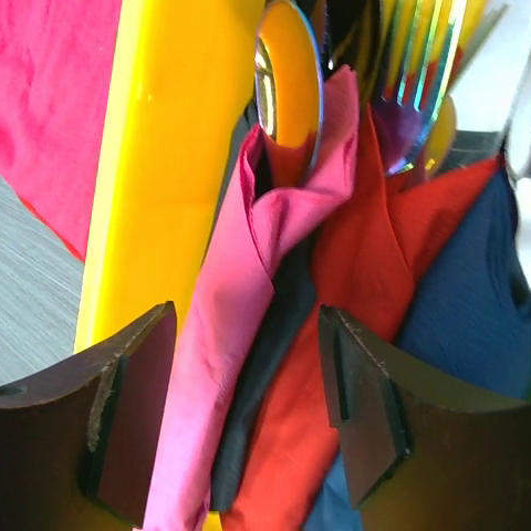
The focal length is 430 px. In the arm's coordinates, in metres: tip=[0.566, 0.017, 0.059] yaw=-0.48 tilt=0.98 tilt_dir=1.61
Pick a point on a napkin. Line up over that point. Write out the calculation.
Napkin: pixel (257, 231)
Where the gripper would land: (246, 317)
Offset right in the picture ≈ 0.012 m
Offset up in the picture ≈ 0.030 m
Picture right, in the arm's axes = (cos(yaw), sin(yaw)) = (cos(-0.48), sin(-0.48)) = (0.887, -0.462)
Picture up, in the arm's axes = (-sin(yaw), cos(yaw)) = (0.462, 0.887)
Move = offset right * picture right + offset up * picture up = 0.012 * (0.887, -0.462) + 0.030 * (0.462, 0.887) = (0.025, 0.021) m
Target = tip + move = (0.566, 0.017) + (0.025, 0.021) = (0.591, 0.038) m
Length of the move = sqrt(0.025^2 + 0.021^2) = 0.033 m
Lined up to begin with (within 0.02 m)? 0.033 >= 0.02, so no
